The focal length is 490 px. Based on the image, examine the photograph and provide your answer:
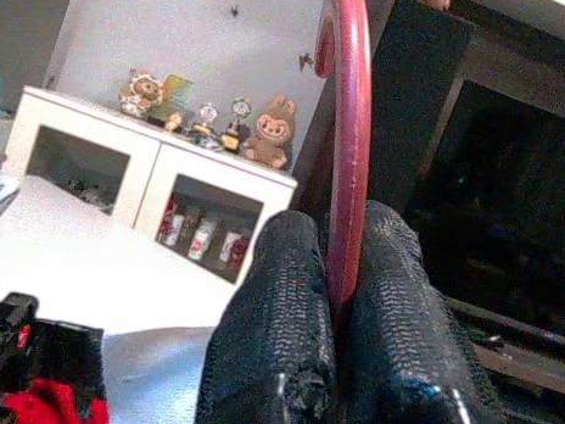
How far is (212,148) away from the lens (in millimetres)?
1172

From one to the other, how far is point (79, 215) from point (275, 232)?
923 millimetres

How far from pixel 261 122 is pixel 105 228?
0.593 m

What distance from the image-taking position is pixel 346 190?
0.066m

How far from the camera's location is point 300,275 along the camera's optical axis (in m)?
0.069

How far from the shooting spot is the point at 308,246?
75 millimetres

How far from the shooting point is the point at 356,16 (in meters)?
0.070

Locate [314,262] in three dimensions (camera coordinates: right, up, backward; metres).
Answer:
(0.005, -0.007, -0.073)

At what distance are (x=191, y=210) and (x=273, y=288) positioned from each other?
3.697 feet

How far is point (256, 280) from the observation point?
2.75 inches

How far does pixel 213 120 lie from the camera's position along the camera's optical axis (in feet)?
4.524

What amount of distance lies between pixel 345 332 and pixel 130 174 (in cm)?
112.9

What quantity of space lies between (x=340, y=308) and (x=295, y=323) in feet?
0.035

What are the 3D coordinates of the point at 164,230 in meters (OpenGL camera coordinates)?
(-0.282, -0.044, -1.176)

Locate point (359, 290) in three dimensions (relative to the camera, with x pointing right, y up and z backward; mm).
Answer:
(11, -11, -70)

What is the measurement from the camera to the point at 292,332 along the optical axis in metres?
0.060

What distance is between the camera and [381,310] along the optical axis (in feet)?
0.210
